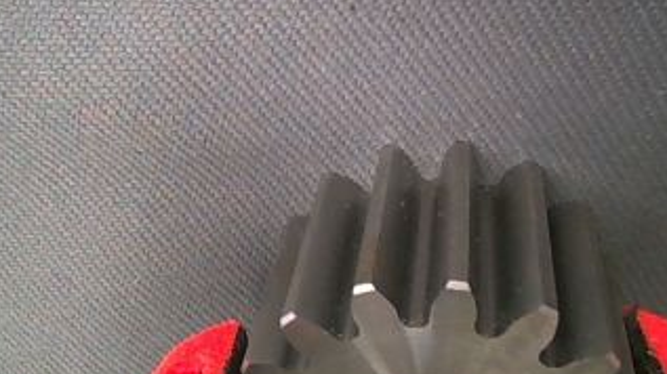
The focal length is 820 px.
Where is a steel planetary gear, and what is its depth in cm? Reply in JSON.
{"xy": [434, 364], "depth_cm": 7.7}
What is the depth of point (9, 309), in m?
0.117
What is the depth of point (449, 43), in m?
0.088
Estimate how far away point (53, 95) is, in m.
0.097
